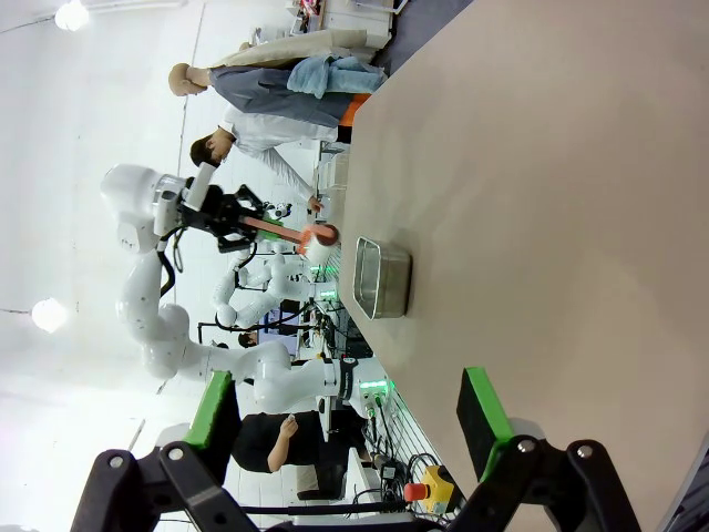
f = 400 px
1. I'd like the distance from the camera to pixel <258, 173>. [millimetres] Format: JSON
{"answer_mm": 4689}
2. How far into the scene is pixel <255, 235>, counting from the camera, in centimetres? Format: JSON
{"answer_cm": 73.7}
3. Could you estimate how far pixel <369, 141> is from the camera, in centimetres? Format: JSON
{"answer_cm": 97.4}
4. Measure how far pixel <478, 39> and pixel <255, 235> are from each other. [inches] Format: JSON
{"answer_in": 20.1}
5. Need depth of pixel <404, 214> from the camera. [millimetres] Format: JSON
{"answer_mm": 687}
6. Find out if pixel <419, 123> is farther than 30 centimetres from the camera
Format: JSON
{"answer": true}
